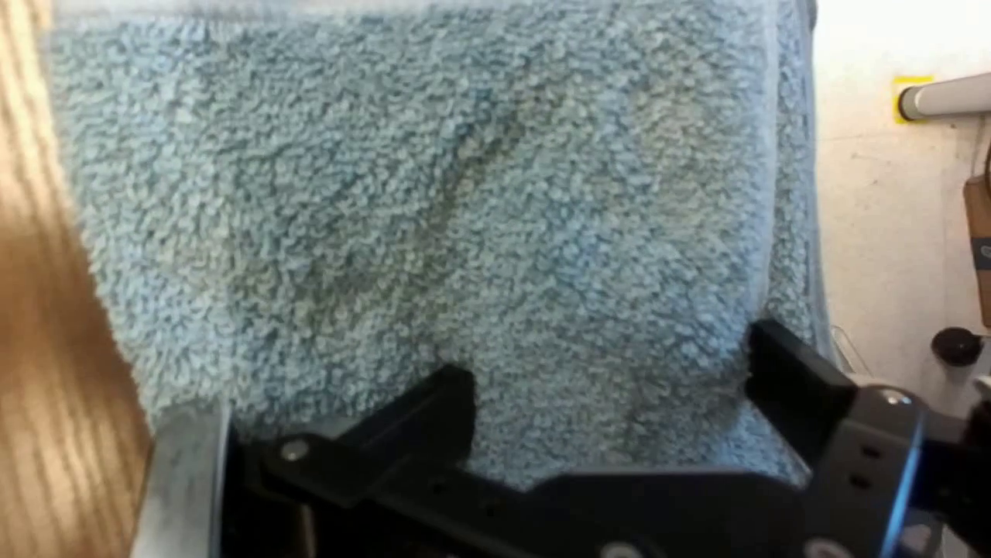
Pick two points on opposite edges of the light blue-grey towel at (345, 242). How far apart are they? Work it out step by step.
Actual size ~ 17.4 cm
Edge pixels: (86, 242), (815, 242)
Size in the image = 815 - 86 = 729 px
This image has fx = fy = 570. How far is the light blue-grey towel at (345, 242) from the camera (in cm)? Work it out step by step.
Depth = focal length * actual size / size in the image = 570 * 17.4 / 729 = 13.6 cm
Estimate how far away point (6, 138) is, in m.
0.115
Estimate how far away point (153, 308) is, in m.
0.123
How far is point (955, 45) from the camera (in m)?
1.051
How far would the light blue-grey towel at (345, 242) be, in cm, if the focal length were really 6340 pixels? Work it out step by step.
Depth = focal length * actual size / size in the image = 6340 * 17.4 / 729 = 151.3 cm
